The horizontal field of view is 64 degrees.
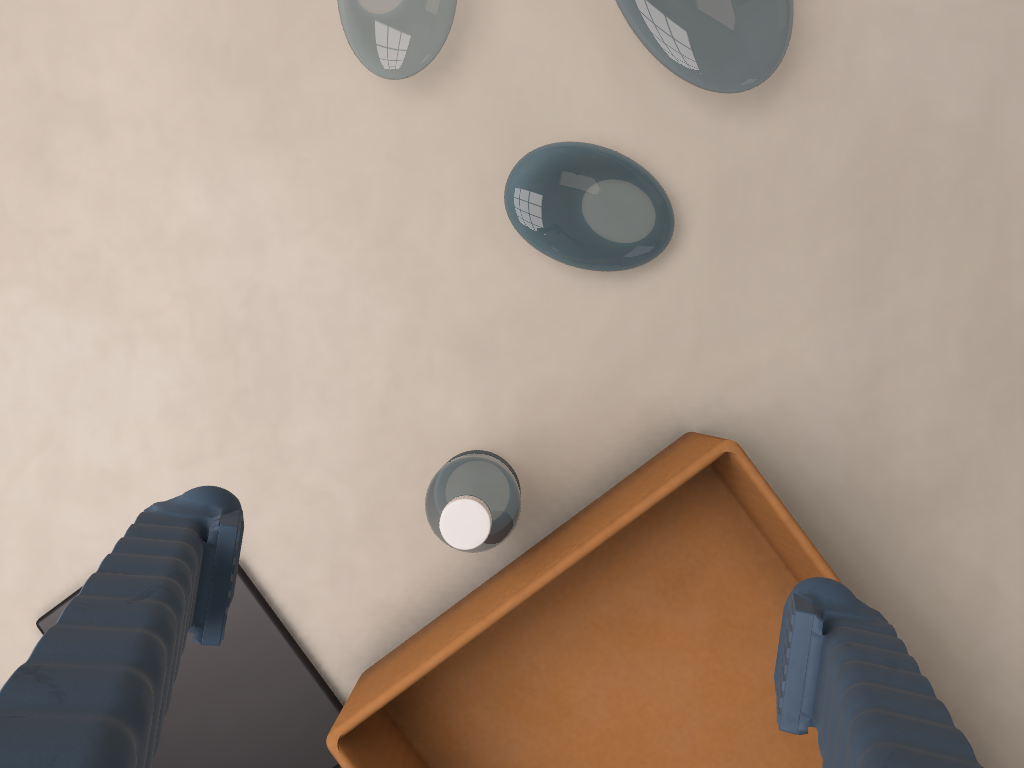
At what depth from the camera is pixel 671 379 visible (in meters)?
0.660

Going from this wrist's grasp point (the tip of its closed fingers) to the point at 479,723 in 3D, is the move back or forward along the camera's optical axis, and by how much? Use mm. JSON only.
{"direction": "forward", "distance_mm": 356}

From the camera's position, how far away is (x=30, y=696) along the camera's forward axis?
121 millimetres

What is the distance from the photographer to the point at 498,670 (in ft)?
2.131

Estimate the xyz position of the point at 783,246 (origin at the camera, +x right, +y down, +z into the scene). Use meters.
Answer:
(0.220, -0.112, 0.660)

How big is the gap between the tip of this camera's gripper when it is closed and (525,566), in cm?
31.3

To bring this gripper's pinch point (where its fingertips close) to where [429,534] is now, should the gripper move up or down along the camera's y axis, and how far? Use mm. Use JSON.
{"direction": "down", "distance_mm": 45}

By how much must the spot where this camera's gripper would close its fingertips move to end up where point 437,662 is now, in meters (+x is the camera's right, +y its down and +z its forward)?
(-0.048, 0.108, 0.245)

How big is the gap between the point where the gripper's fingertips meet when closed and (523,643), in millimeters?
380

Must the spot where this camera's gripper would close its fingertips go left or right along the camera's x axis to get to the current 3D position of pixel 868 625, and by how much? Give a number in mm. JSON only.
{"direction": "right", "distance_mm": 113}

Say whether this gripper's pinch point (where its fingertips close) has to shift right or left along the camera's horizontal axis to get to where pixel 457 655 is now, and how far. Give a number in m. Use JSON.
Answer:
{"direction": "left", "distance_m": 0.042}

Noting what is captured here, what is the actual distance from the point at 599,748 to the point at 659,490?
247 mm

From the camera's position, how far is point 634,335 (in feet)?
2.166

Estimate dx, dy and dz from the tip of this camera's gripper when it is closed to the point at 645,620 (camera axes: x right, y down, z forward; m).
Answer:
(0.108, 0.112, 0.356)

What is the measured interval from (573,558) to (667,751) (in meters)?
0.224

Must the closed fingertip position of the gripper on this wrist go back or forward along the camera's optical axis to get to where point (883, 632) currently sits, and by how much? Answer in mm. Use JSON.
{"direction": "back", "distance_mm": 41}

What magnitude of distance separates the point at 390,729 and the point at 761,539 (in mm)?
327

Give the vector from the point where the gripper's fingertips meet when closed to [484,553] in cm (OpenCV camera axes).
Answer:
(-2.1, 6.1, 36.6)

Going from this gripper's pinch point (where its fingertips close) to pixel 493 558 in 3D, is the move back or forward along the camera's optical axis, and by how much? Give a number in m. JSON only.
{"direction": "forward", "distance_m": 0.365}

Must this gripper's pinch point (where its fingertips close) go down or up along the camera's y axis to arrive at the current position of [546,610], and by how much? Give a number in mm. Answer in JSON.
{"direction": "down", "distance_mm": 104}
